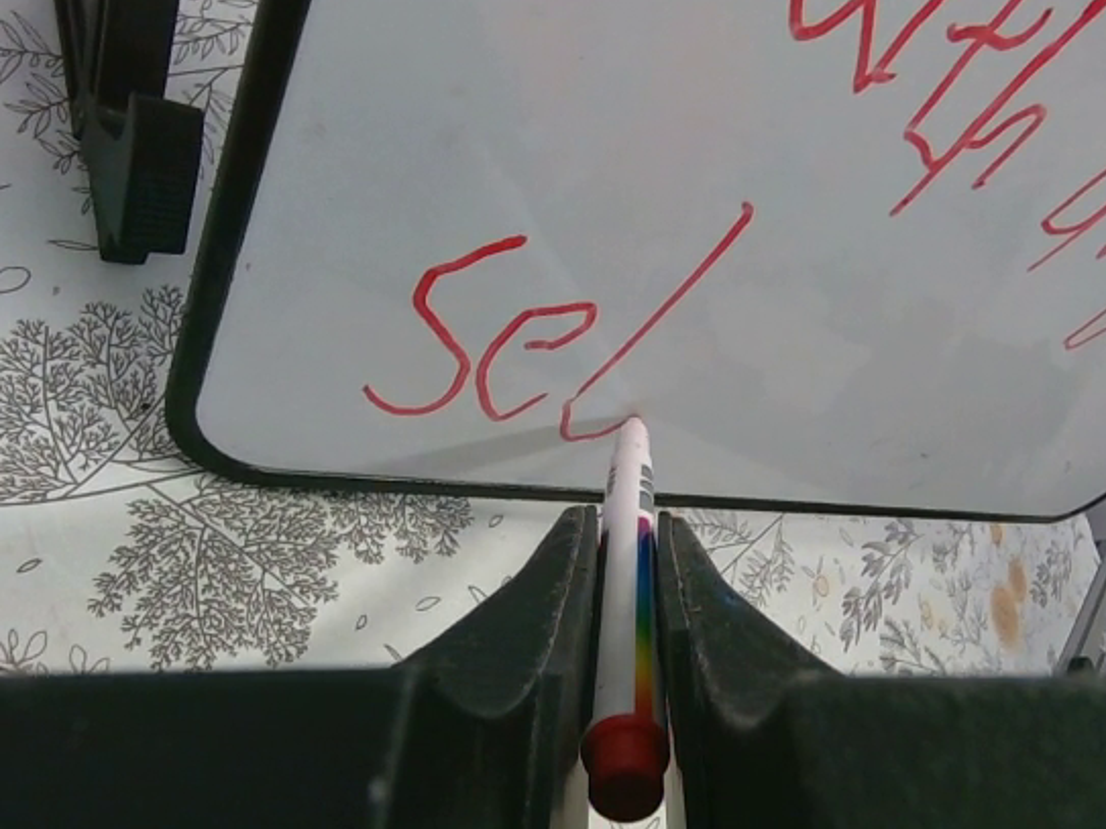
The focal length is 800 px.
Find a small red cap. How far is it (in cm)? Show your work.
Position in the image: (626, 750)
Edges: (618, 715), (637, 820)
Apparent span = sqrt((637 - 618)**2 + (820 - 715)**2) = 107 px
Real span ~ 1.1 cm
Depth = focal length * real span / apparent span = 800 * 1.1 / 107 = 8.2 cm
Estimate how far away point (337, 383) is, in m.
0.163
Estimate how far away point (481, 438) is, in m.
0.195
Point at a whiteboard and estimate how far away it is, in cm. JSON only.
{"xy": [921, 227], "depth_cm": 18.9}
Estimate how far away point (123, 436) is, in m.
0.170
